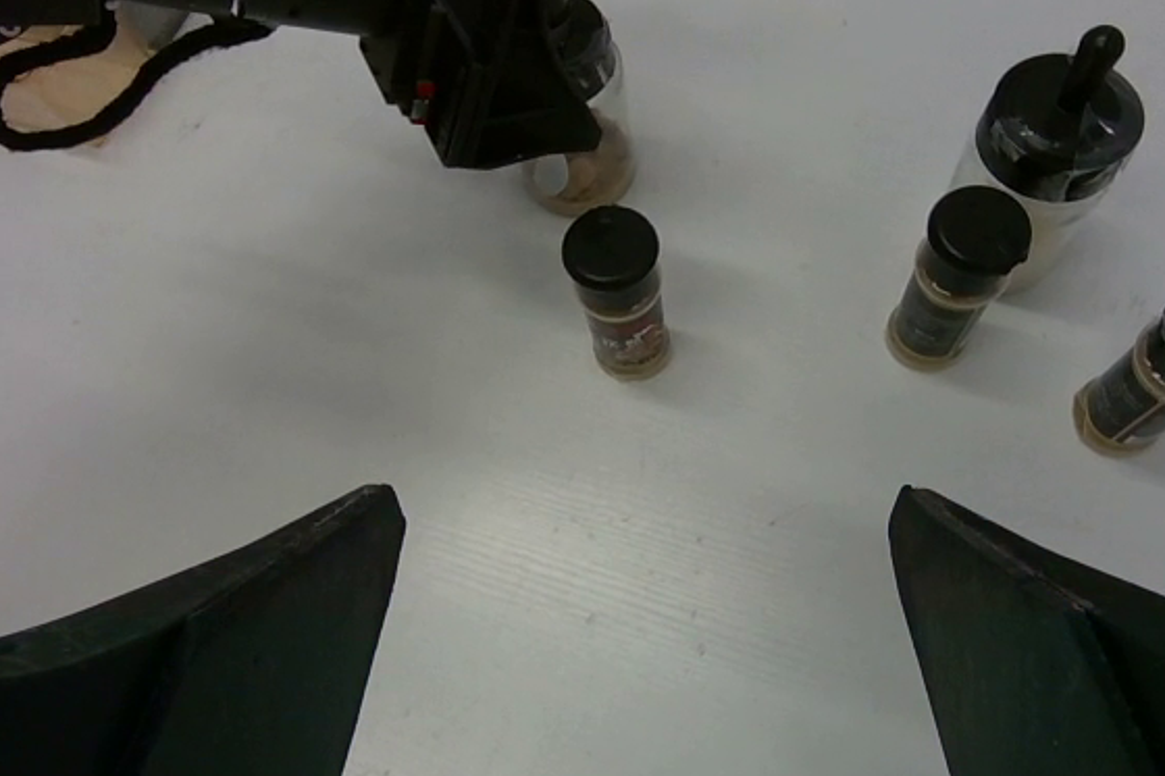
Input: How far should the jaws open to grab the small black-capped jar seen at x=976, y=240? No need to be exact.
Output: ~4 cm
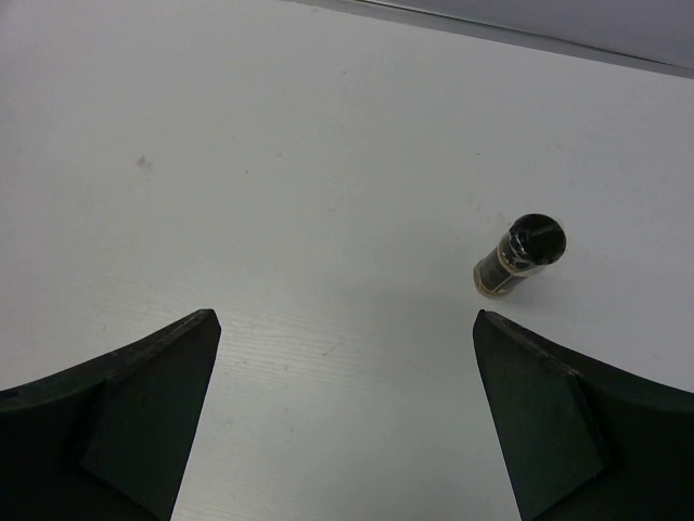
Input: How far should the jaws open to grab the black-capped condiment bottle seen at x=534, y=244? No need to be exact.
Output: ~4 cm
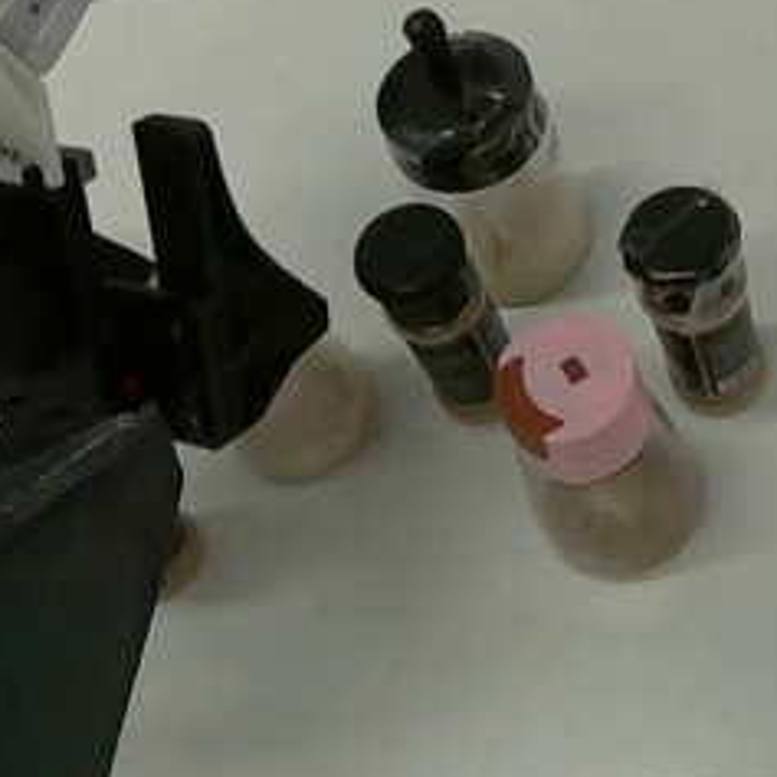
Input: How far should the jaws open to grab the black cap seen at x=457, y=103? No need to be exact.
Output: ~6 cm
